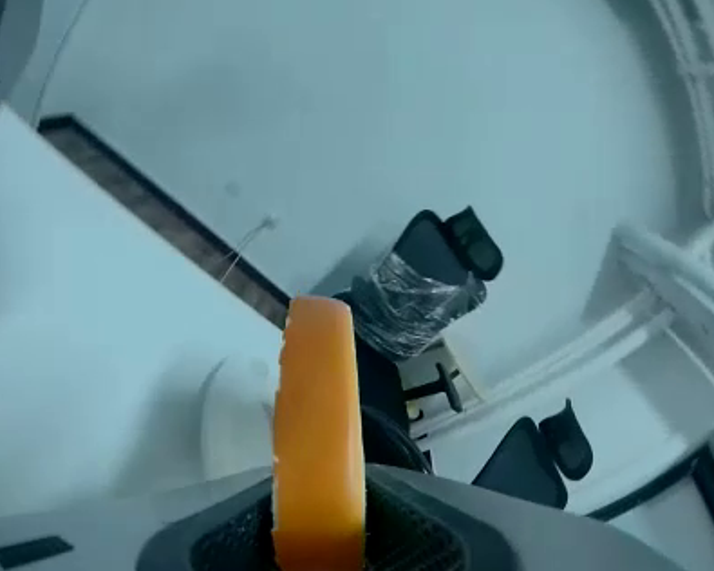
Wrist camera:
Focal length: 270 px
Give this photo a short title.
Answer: Gripper view of an office
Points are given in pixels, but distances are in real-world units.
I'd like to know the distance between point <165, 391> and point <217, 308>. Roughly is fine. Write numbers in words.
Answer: Eleven centimetres.
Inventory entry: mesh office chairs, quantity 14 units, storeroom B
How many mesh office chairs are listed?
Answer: 14 units
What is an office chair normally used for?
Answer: It is used for sitting, usually while working at a desk.
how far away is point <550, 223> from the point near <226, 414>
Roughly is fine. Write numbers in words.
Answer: One hundred eighty-four centimetres.
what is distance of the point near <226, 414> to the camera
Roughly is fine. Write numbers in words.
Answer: Eighteen centimetres.
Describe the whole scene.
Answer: A wide-angle view from a gripper shows a room with a blue-green tint. A long orange object stands out at the bottom centre, with a pale surface to the left. Beyond it are dark chairs with headrests, one partly wrapped in clear plastic.
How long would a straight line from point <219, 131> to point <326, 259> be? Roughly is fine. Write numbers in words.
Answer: Eighty-seven centimetres.
